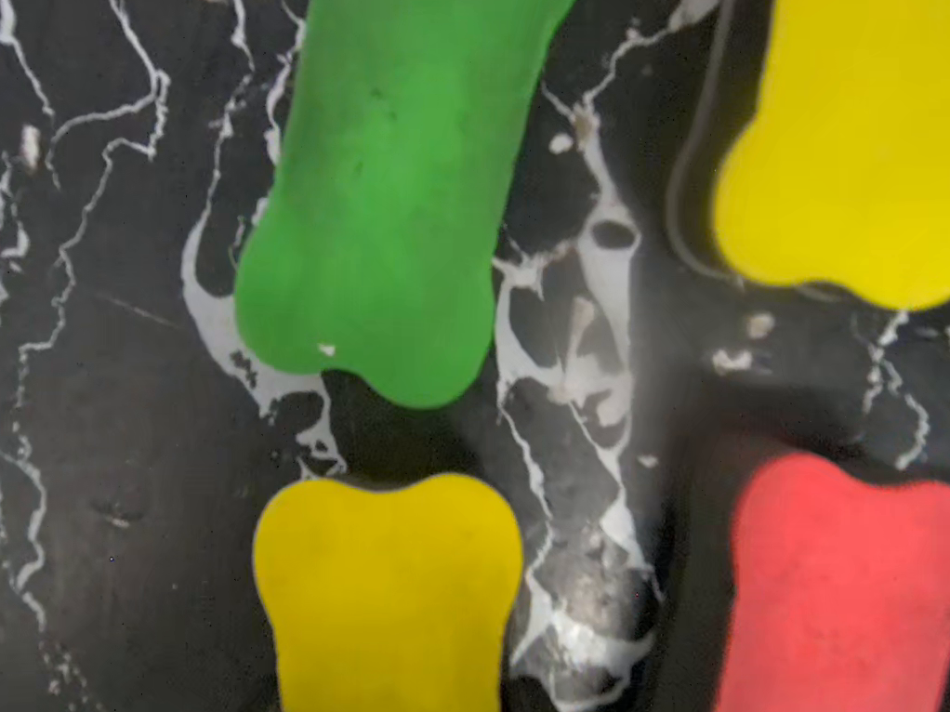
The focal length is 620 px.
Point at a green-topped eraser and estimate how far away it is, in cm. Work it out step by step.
Pixel: (401, 112)
Endpoints: (293, 86), (520, 145)
Size in pixels = √((520 - 293)² + (145 - 86)²) = 235 px
True size ≈ 3.2 cm
Depth = focal length · true size / size in pixels = 620 · 3.2 / 235 = 8.4 cm
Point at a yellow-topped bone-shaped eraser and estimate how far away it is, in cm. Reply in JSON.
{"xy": [387, 632], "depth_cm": 8.5}
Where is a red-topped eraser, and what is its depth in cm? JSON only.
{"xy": [844, 681], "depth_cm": 9.6}
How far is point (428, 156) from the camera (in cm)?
8.7
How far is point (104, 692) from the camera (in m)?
0.116
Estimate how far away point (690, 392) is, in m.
0.109
